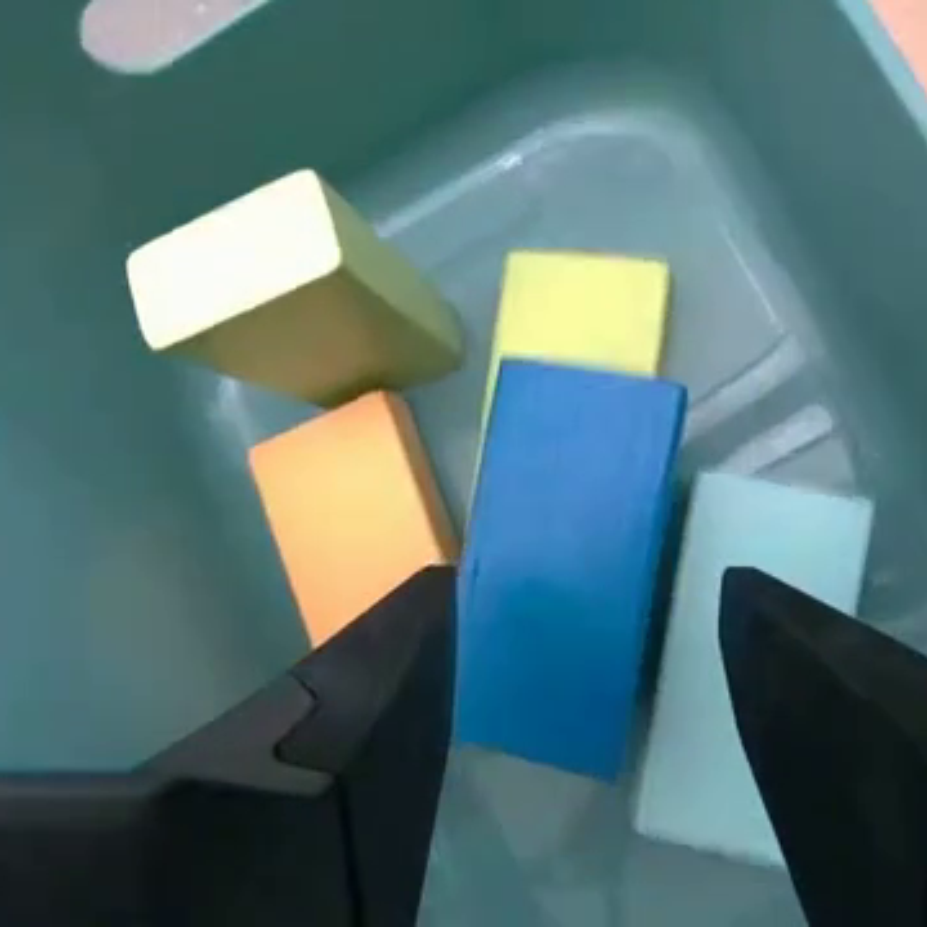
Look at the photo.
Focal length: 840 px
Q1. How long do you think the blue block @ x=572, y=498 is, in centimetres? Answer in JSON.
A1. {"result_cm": 6.0}

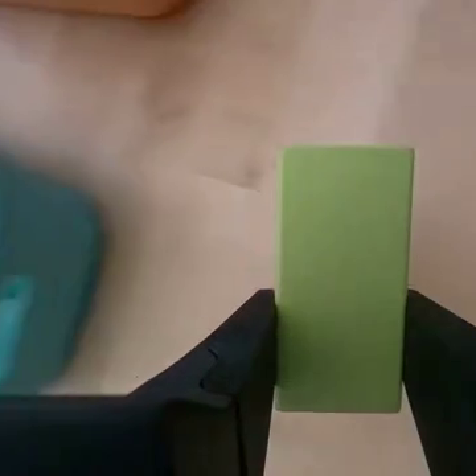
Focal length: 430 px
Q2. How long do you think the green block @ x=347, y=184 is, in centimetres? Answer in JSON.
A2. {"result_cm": 5.9}

